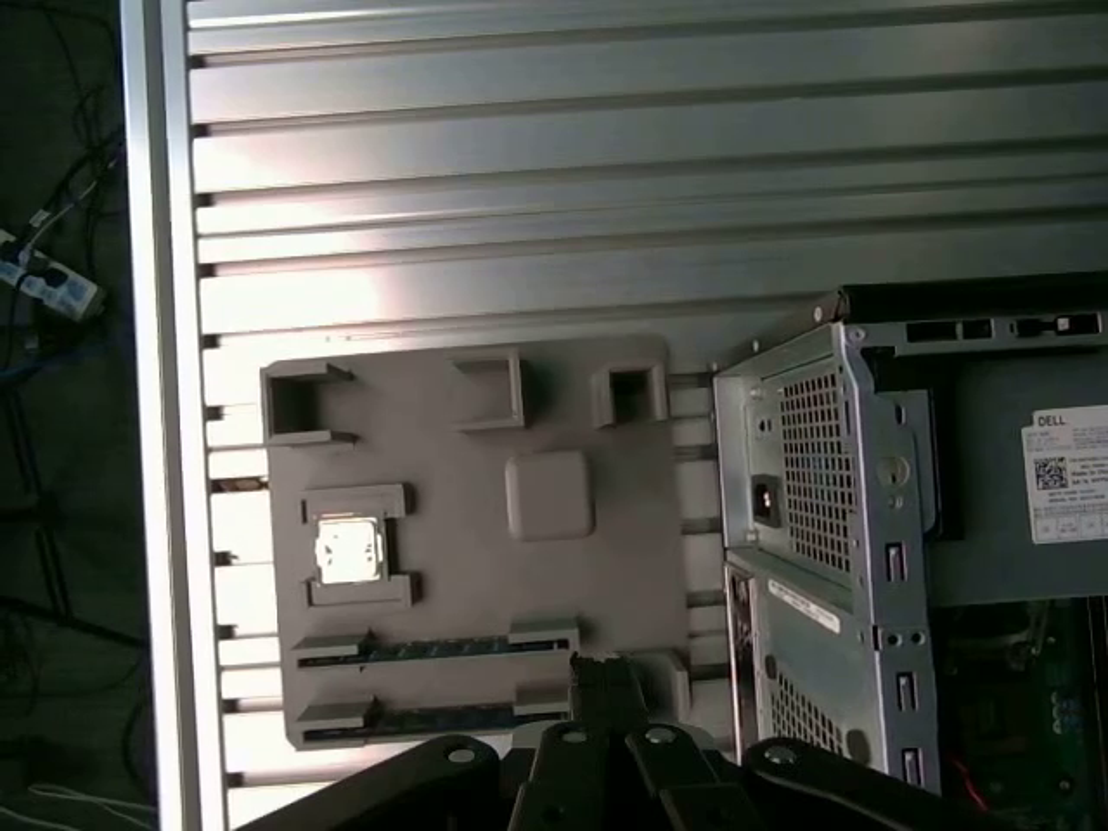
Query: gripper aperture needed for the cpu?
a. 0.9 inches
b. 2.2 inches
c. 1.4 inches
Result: c. 1.4 inches
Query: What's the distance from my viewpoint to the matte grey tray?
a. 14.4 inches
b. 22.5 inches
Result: a. 14.4 inches
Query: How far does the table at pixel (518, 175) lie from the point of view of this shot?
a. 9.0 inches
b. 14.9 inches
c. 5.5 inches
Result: b. 14.9 inches
